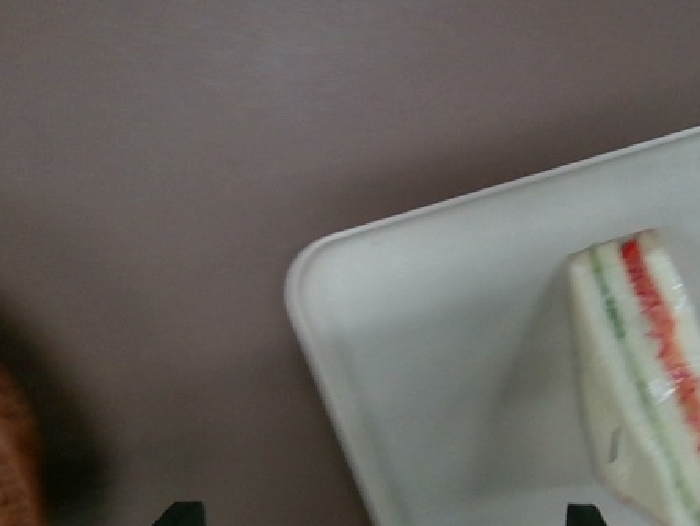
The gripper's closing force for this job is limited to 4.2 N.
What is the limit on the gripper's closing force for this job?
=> The closing force is limited to 4.2 N.
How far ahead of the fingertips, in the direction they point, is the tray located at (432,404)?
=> about 0.187 meters
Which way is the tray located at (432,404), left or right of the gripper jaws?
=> right
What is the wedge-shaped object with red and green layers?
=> It is a sandwich, or a toy one.
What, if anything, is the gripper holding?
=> The gripper isn't holding anything.
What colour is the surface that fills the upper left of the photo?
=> Greyish brown
